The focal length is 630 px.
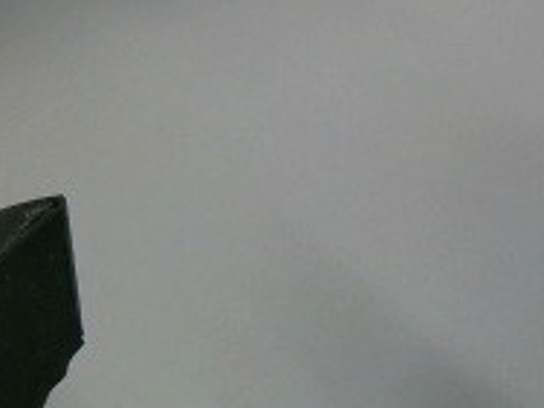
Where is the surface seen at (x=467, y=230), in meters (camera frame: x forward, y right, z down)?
(0.171, 0.054, 0.007)

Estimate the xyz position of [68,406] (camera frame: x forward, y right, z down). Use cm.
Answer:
(15.9, -4.9, 4.9)

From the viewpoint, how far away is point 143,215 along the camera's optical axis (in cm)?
19.4

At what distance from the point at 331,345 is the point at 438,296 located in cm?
3.0

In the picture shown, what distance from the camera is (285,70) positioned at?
0.743ft

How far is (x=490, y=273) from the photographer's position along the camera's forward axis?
16.2 centimetres

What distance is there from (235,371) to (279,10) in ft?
0.502

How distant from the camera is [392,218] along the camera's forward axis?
0.178 metres

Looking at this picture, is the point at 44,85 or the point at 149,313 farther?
the point at 44,85

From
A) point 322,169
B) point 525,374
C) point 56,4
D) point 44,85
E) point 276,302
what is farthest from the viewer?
point 56,4

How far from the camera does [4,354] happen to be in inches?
2.97

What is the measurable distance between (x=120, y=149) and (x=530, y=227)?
0.132 m

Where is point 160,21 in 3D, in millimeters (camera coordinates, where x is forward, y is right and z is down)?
(259, -45, -75)

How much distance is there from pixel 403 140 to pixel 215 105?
67 mm

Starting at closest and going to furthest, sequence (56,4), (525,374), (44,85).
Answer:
(525,374) → (44,85) → (56,4)

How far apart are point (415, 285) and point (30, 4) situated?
21.7 centimetres

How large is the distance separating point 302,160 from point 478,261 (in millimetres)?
63

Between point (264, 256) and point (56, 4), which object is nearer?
point (264, 256)

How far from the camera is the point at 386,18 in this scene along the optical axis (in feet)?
0.779

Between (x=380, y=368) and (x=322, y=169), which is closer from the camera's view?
(x=380, y=368)

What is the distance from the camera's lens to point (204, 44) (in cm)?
24.4

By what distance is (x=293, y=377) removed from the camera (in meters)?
0.153

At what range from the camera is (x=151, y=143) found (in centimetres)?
21.3
